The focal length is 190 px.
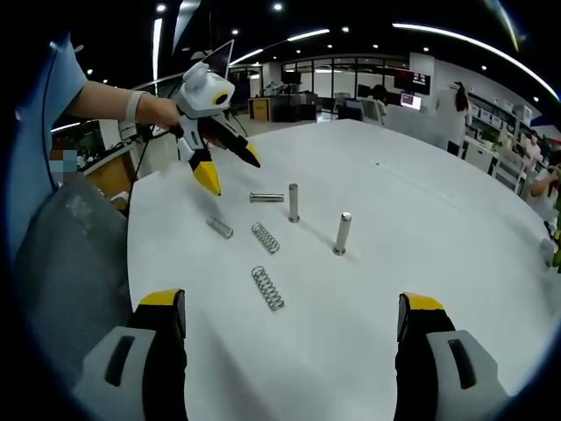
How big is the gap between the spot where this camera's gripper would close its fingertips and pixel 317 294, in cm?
6.7

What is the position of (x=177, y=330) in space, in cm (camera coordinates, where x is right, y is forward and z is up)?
(-6.0, 7.3, -6.2)

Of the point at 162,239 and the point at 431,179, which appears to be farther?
the point at 431,179

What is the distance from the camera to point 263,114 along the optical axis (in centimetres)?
451.2

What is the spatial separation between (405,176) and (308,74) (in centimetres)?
631.7

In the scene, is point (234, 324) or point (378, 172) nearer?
point (234, 324)

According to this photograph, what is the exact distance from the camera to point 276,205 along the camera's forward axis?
312mm

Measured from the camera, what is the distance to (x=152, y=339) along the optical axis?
53mm

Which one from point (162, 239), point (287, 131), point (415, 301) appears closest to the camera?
point (415, 301)

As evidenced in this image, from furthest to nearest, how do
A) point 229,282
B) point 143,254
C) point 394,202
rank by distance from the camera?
point 394,202
point 143,254
point 229,282

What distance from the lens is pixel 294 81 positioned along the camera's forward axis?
3977 mm

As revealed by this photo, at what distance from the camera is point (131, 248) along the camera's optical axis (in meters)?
0.235

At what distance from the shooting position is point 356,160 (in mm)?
463

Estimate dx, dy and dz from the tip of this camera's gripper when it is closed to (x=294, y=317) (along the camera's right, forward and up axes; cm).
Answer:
(0.2, 3.8, -3.9)

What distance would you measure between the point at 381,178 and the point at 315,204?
0.196 meters

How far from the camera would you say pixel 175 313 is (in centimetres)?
7.5

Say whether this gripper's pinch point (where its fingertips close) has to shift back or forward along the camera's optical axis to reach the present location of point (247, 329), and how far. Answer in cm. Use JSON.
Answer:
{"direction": "forward", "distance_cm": 2.8}

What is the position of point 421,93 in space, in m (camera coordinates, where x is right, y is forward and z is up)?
(2.161, 1.941, 1.969)

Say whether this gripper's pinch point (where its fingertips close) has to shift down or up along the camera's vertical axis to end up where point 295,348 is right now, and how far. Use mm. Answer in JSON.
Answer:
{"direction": "down", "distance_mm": 60}

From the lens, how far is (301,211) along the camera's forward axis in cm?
29.6

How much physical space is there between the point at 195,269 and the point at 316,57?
6687 mm

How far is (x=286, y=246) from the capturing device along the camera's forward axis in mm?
241

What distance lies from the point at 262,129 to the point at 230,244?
4.191 m

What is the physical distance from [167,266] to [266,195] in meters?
0.199

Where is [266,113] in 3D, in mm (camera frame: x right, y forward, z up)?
(-559, 4417, 2691)

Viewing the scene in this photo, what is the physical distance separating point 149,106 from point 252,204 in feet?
0.837

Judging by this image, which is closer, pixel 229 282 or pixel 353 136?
pixel 229 282
